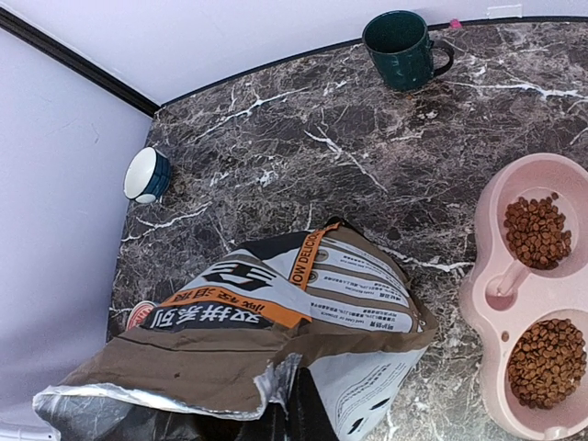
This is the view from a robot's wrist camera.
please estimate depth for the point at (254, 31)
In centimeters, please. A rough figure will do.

51

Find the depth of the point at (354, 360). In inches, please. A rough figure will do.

5

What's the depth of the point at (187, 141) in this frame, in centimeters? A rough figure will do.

63

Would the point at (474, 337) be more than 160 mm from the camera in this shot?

yes

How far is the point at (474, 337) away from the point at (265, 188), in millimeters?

354

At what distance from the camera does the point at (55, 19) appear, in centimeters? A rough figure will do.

45

